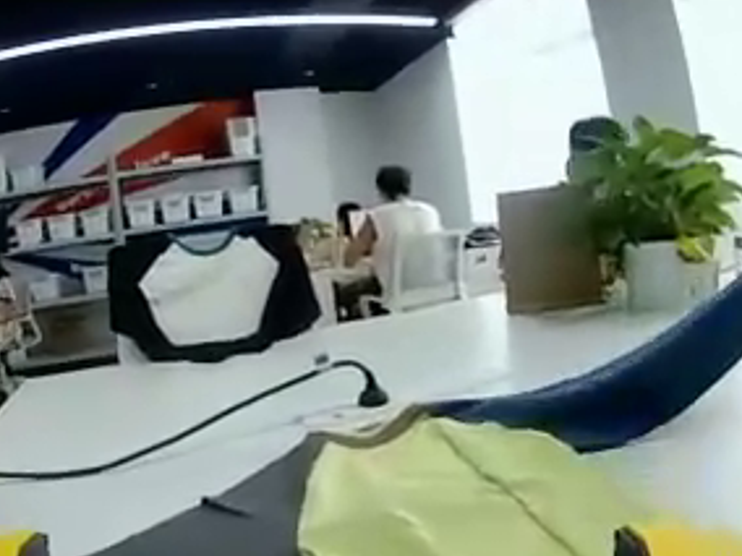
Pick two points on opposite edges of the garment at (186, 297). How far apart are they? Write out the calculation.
Actual size ≈ 46.2 cm
Endpoints: (111, 304), (312, 287)
Apparent size = √((312 − 111)² + (304 − 287)²) = 202 px
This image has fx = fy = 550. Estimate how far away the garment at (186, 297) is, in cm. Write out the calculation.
Depth = focal length × actual size / apparent size = 550 × 46.2 / 202 = 125.8 cm
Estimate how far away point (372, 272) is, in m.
3.22
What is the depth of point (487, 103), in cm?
406.1
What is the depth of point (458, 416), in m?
0.55
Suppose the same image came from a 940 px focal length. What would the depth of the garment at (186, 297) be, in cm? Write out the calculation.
Depth = focal length × actual size / apparent size = 940 × 46.2 / 202 = 215.0 cm
